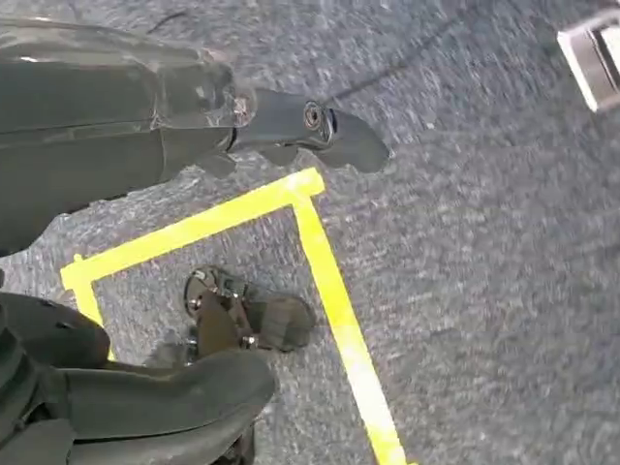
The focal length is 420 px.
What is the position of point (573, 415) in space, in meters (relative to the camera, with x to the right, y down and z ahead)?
(0.328, 0.228, 0.522)

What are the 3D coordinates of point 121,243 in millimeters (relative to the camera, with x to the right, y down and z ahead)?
(-279, 16, 603)

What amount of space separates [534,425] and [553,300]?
162 millimetres

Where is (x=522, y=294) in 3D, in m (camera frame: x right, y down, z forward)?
(0.265, 0.077, 0.525)

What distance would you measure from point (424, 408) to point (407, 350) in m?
0.081

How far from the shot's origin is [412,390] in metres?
0.552

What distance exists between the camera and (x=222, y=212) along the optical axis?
57.8 cm

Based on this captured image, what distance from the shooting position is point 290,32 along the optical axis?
1.821ft

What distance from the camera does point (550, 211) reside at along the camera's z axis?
516 millimetres

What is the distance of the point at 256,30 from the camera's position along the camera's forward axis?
1.843 ft

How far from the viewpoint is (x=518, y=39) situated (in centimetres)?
51.4

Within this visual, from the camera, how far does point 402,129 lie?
0.539m

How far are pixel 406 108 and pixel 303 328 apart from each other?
32.1 centimetres

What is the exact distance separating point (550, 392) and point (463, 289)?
0.167 meters

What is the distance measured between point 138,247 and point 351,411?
0.381 metres

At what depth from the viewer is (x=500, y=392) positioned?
1.752 ft

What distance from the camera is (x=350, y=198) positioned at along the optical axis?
0.554 metres

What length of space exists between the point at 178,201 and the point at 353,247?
256 millimetres
